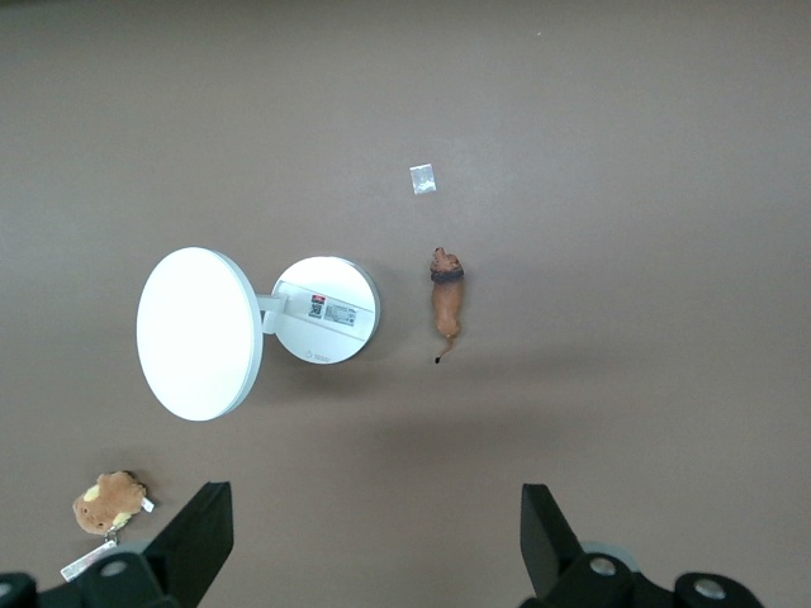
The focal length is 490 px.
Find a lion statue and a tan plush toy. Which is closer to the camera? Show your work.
Lion statue: pixel (446, 297), depth ≈ 50.1 cm
Tan plush toy: pixel (108, 502), depth ≈ 57.9 cm
Depths: 50.1 < 57.9
Closer: lion statue
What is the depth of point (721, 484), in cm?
54.5
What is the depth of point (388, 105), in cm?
53.7
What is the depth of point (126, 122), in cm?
56.3
